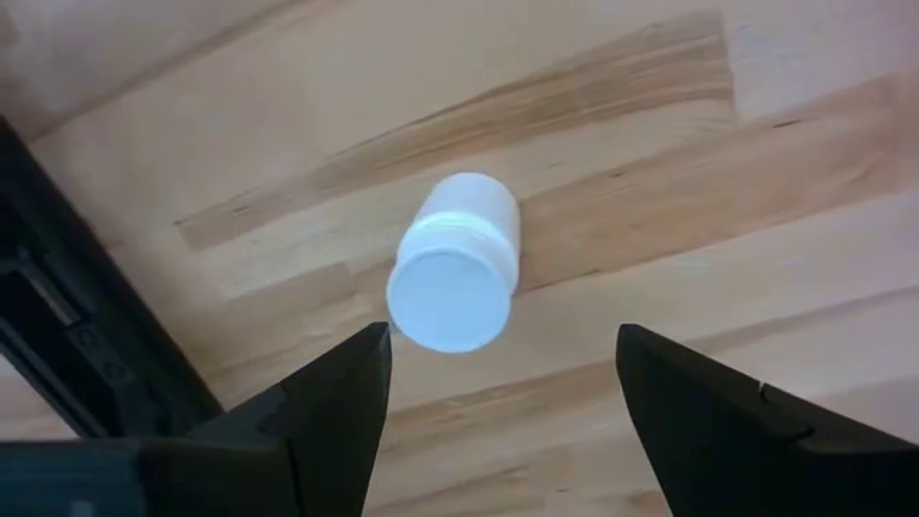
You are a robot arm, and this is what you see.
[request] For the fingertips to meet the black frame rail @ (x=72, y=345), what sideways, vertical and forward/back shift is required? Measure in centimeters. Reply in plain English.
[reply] Estimate: 21.3 centimeters to the left, 6.5 centimeters down and 11.2 centimeters forward.
